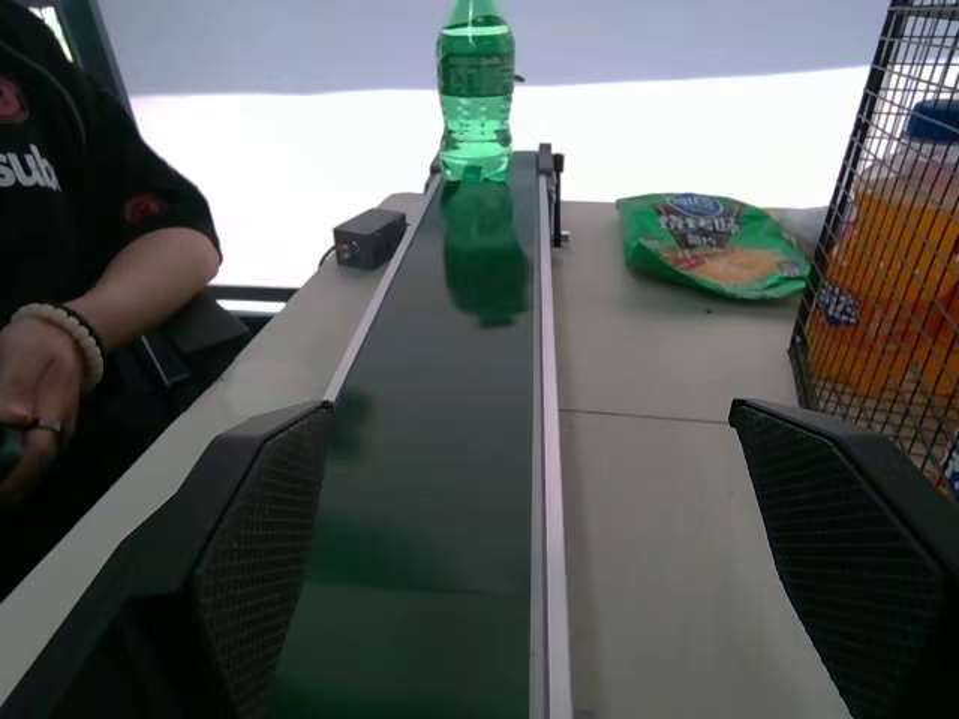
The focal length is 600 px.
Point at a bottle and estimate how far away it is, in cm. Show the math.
Position in the image: (477, 90)
Edges: (437, 92), (512, 90)
Apparent size = sqrt((512 - 437)^2 + (92 - 90)^2) = 75 px
Real size ≈ 6.3 cm
Depth = focal length * real size / apparent size = 600 * 6.3 / 75 = 50.4 cm
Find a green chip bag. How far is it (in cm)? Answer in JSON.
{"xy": [717, 243], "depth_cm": 49.2}
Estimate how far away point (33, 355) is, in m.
0.425
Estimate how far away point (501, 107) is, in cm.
49.3
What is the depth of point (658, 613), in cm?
23.4
